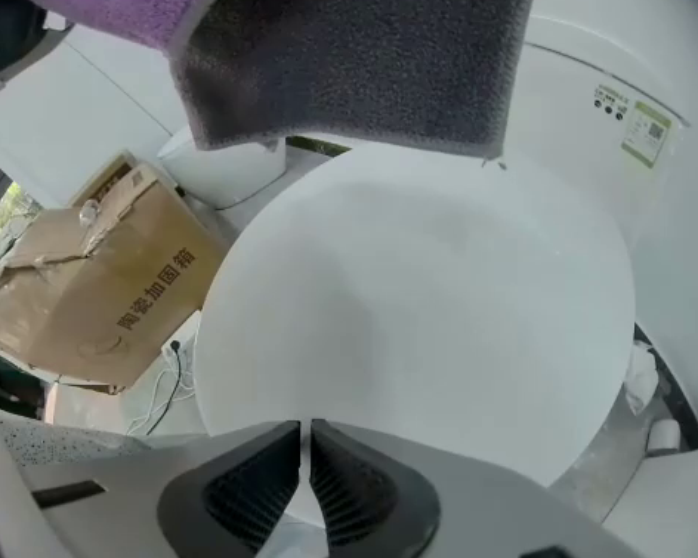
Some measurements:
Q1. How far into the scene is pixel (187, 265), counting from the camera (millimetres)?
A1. 606

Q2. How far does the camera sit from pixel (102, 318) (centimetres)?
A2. 41.6

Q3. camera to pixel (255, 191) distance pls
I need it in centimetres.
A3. 109.4

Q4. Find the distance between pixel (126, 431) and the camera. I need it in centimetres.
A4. 44.8

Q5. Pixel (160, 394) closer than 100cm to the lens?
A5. Yep

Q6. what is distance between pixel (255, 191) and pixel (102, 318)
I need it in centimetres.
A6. 92.1

